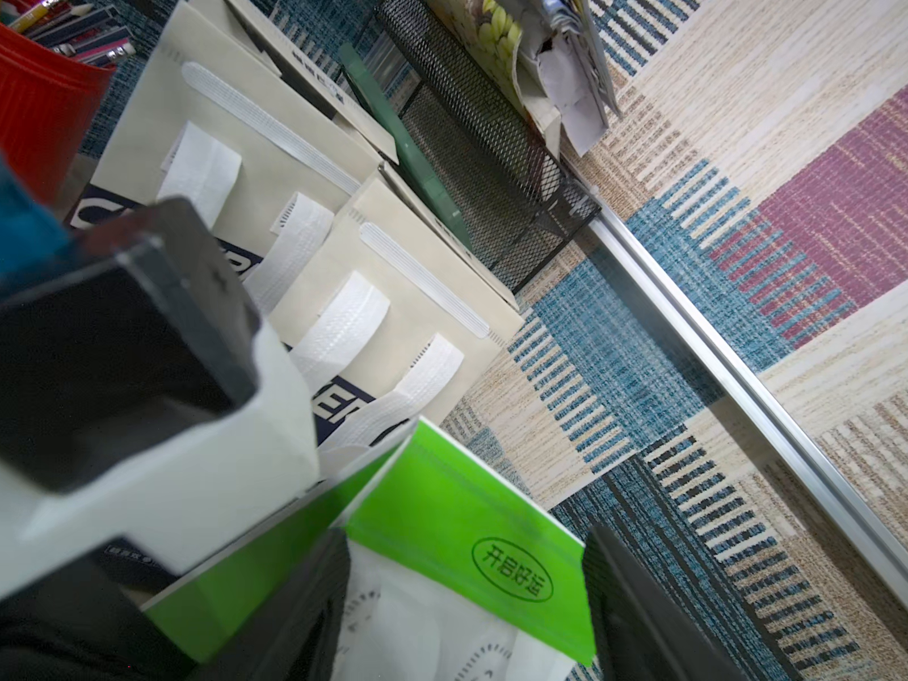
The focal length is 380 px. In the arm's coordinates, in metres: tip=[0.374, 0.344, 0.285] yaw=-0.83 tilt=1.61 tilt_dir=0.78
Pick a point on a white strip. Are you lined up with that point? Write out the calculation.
White strip: at (371, 235)
Where the gripper would land if lowered vertically: (346, 644)
Gap right in the image ≈ -0.072 m, after correcting for the viewing angle (in raw pixels, the point is right of the landing spot)
Gap up in the image ≈ 0.129 m
Image right, in the arm's axes = (cos(yaw), sin(yaw)) = (cos(-0.83), sin(-0.83)) = (0.675, -0.738)
Image up, in the arm's axes = (-sin(yaw), cos(yaw)) = (0.738, 0.675)
Move = gap right * image right + gap up * image up = -0.072 * (0.675, -0.738) + 0.129 * (0.738, 0.675) = (0.047, 0.140) m
Goal = tip + move = (0.374, 0.344) + (0.047, 0.140) = (0.421, 0.484) m
Length of the move = sqrt(0.047^2 + 0.140^2) = 0.148 m
Lined up (within 0.02 m)? 0.148 >= 0.02, so no
